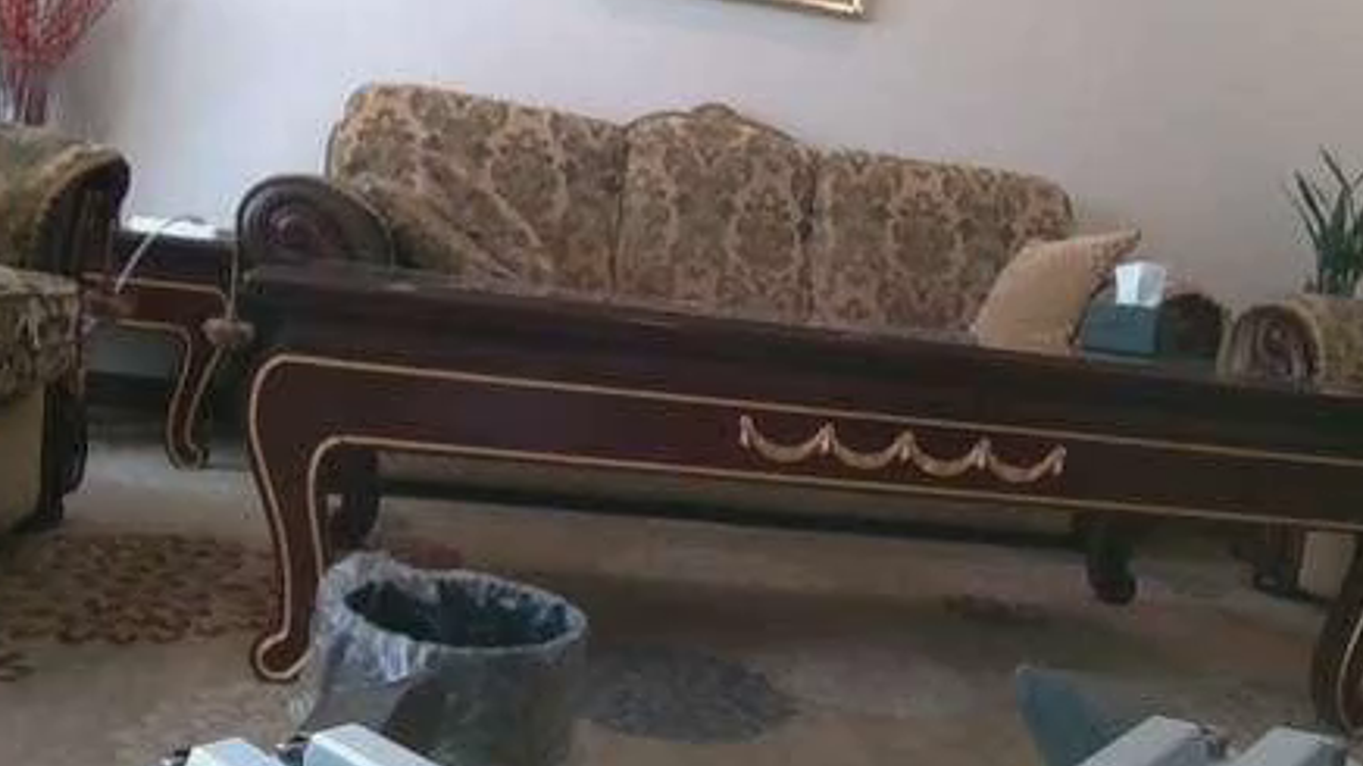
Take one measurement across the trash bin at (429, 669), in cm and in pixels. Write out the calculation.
Physical size ~ 21.6 cm
Edges: (314, 648), (581, 698)
Apparent size = sqrt((581 - 314)**2 + (698 - 648)**2) = 272 px
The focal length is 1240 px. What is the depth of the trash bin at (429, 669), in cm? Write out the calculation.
Depth = focal length * physical size / apparent size = 1240 * 21.6 / 272 = 98.5 cm
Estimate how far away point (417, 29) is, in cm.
349.1
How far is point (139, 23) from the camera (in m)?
3.373
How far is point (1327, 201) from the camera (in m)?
3.971
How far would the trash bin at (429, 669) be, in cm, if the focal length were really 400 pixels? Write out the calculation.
Depth = focal length * physical size / apparent size = 400 * 21.6 / 272 = 31.8 cm
